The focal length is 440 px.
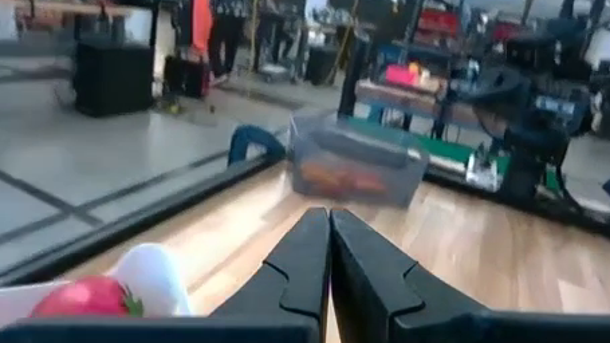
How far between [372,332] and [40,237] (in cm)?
211.9

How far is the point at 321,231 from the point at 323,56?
528.8cm

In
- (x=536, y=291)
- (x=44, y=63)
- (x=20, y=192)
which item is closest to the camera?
(x=536, y=291)

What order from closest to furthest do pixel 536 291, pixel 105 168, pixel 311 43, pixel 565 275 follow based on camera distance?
1. pixel 536 291
2. pixel 565 275
3. pixel 105 168
4. pixel 311 43

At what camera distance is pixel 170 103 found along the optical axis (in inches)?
156.45

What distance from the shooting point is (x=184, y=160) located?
2956mm

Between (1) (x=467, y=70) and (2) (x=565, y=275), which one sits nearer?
(2) (x=565, y=275)

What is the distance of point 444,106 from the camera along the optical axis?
173.0 centimetres

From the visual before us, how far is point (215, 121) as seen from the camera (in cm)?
392.3

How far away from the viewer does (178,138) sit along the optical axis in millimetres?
3344

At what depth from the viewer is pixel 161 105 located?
3962mm

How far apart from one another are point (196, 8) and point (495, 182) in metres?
4.139

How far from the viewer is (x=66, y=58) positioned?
3.465 meters

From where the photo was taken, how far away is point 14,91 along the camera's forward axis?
3609 mm

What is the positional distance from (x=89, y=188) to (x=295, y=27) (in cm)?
347.6

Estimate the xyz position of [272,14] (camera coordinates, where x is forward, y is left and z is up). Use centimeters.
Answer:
(505.6, 38.4, 186.6)

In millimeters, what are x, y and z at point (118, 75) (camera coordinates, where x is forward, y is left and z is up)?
(3444, 1514, 780)

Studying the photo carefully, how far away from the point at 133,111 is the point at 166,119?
29.4 cm

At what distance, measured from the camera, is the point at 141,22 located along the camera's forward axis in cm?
384.1

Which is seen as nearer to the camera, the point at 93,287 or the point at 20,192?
the point at 93,287

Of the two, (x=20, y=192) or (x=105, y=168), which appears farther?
(x=105, y=168)

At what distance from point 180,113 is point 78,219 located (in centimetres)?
208.4

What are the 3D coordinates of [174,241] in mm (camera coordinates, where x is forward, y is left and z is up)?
(439, 132, -71)
